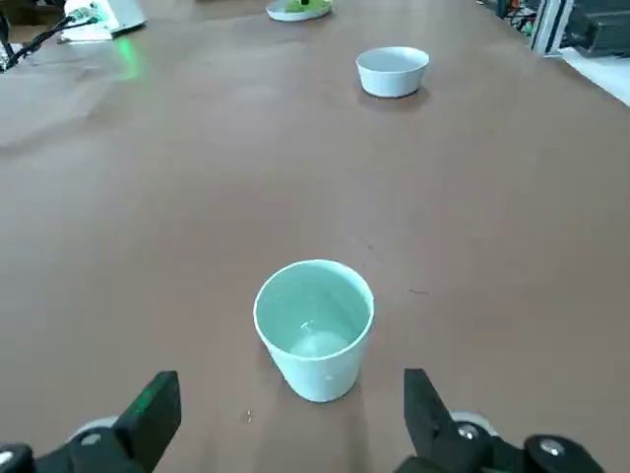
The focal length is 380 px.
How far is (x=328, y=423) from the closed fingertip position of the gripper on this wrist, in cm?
13.6

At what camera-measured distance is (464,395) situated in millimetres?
273

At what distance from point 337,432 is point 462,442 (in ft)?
0.631

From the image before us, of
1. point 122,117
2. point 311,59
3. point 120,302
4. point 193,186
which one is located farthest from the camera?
point 311,59

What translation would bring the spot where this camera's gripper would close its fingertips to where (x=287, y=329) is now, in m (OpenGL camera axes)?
(-0.014, -0.017, -0.143)

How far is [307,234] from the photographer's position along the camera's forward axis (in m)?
0.409

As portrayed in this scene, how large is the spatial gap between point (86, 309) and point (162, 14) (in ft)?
3.893

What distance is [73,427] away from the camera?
0.915 ft

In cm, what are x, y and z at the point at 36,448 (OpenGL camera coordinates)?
(-19.8, -15.0, -27.0)

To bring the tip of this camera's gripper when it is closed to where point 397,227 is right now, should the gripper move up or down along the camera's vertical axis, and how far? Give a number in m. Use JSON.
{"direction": "up", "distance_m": 0.066}

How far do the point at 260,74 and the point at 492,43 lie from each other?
48.1cm

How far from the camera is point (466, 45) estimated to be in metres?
0.782

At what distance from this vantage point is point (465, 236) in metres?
0.389

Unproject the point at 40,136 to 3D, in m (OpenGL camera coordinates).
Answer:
(-0.463, 0.171, -0.635)

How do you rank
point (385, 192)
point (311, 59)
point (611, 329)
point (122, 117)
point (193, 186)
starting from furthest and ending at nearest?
point (311, 59) > point (122, 117) > point (193, 186) > point (385, 192) > point (611, 329)

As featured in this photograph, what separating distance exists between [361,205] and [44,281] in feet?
1.132

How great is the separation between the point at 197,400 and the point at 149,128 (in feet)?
1.598

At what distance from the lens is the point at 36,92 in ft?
2.584

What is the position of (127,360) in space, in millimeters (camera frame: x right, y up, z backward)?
(-157, -102, -315)

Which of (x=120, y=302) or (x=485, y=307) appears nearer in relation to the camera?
(x=485, y=307)

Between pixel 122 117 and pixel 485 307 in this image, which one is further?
pixel 122 117

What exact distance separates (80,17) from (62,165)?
0.687m

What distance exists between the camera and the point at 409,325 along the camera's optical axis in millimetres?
319

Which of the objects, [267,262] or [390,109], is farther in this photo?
[390,109]

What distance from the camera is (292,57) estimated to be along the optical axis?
0.811 meters

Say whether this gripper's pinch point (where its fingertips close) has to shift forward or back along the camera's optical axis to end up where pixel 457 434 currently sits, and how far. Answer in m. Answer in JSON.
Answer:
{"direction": "back", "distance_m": 0.061}

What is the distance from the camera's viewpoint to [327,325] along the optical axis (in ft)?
1.009
